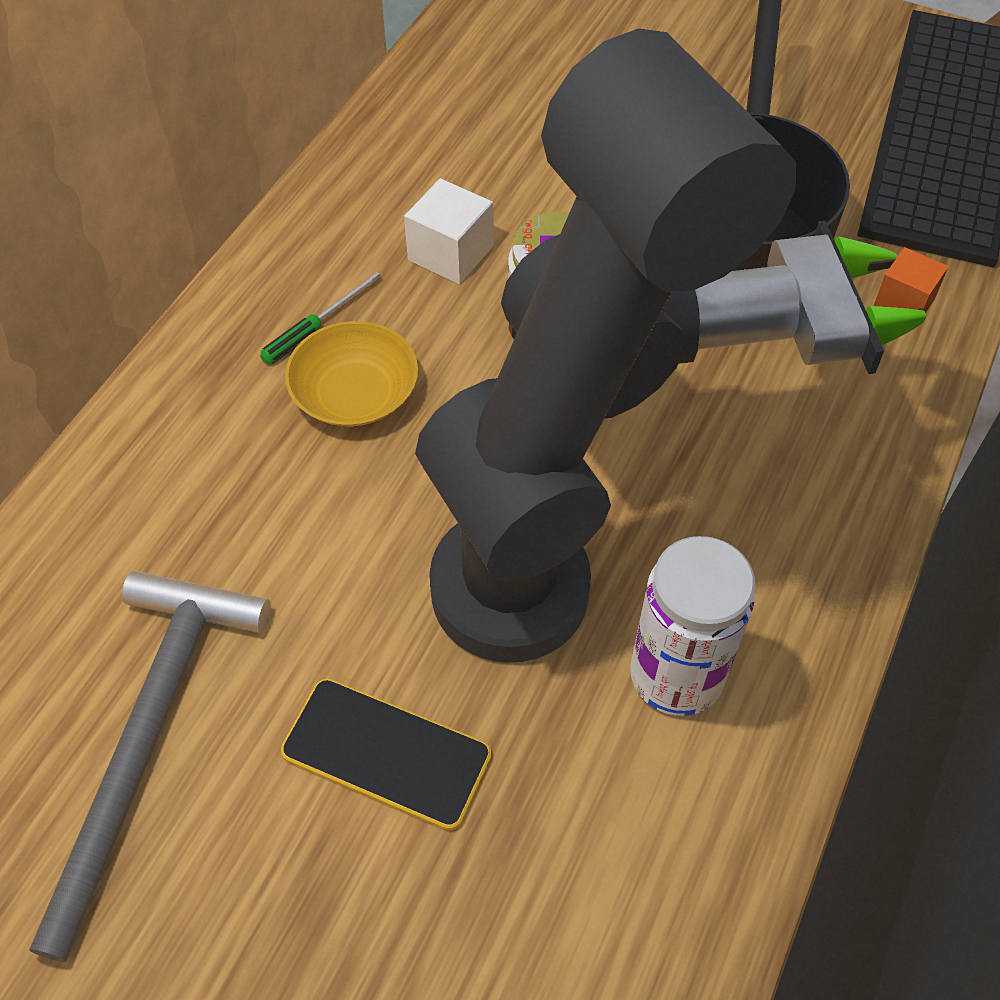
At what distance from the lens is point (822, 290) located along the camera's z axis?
0.873m

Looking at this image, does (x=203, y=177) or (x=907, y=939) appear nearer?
(x=907, y=939)

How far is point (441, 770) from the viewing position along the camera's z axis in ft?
2.829

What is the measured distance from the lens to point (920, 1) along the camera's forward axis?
2.845m

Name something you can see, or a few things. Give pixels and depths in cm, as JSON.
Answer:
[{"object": "phone", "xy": [387, 753], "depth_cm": 86.9}, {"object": "block", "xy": [911, 282], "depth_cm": 87.8}]

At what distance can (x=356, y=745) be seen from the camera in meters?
0.873

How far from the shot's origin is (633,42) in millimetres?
625

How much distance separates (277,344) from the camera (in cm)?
106.9

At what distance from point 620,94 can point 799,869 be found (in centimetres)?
53.1

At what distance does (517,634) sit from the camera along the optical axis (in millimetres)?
892

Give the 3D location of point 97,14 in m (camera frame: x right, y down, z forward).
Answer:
(-0.403, -0.487, 1.208)

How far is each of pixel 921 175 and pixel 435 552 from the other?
643 mm

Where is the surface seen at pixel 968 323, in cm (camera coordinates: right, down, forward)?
(42.9, -16.2, 110.4)

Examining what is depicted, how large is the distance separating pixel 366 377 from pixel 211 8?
23.12 inches

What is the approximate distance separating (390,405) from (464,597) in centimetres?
21.4

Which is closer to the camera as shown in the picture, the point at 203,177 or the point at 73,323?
the point at 73,323

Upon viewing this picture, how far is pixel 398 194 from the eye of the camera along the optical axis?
3.923 feet

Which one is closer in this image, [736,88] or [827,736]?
[827,736]
